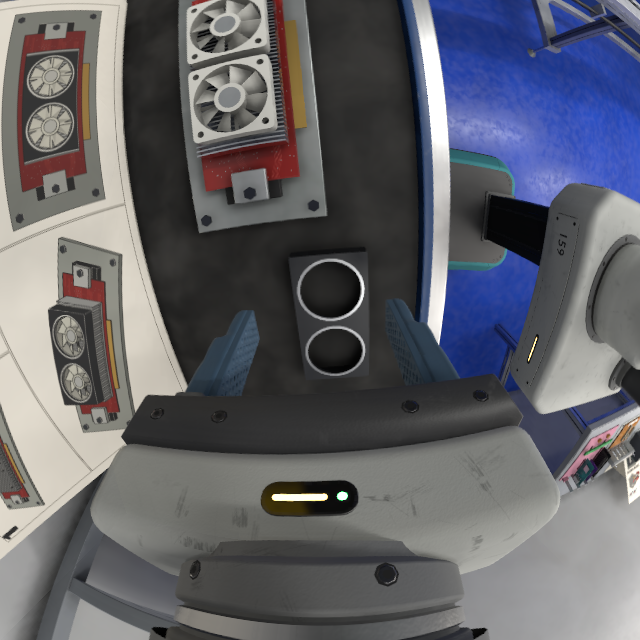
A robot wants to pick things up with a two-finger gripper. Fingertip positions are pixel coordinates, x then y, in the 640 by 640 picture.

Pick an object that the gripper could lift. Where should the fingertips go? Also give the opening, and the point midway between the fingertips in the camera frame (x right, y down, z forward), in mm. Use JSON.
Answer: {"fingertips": [[285, 320], [379, 312]], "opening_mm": 80, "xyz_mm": [10, -3, 239]}

